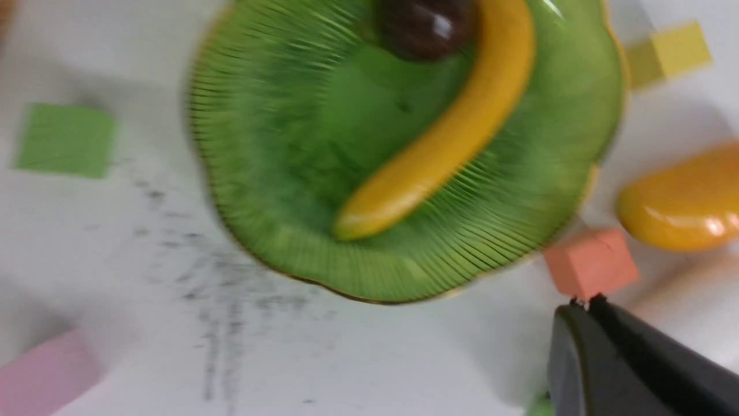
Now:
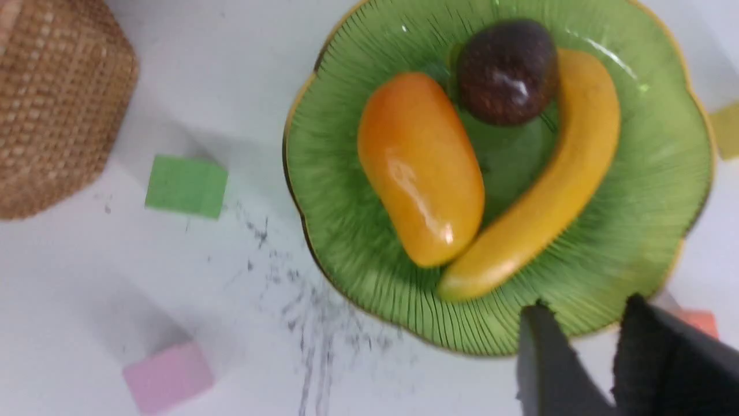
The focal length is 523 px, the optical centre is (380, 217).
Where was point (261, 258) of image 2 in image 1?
[155, 221]
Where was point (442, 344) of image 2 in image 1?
[362, 294]
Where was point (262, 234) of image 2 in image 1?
[156, 193]
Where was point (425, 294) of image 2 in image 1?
[336, 243]
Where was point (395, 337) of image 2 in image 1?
[310, 294]
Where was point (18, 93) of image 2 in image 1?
out of view
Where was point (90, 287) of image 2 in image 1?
out of view
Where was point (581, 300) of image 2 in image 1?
[494, 237]
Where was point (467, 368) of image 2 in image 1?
[388, 316]
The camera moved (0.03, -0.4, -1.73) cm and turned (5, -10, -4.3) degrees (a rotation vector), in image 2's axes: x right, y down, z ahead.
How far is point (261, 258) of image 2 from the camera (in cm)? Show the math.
In image 1: (155, 221)
Lens distortion: small
Corrected for the turn = (155, 221) rotated by (-5, 10, 4.3) degrees = (255, 253)
Shift in x = 255 - 261 = -6 px, too small to triangulate
Depth by eye: about 35.4 cm
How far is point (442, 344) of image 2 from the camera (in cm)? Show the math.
In image 1: (362, 294)
Lens distortion: small
Corrected for the turn = (362, 294) rotated by (-5, 10, 4.3) degrees = (447, 344)
Shift in x = 447 - 442 = 5 px, too small to triangulate
Depth by eye: about 30.7 cm
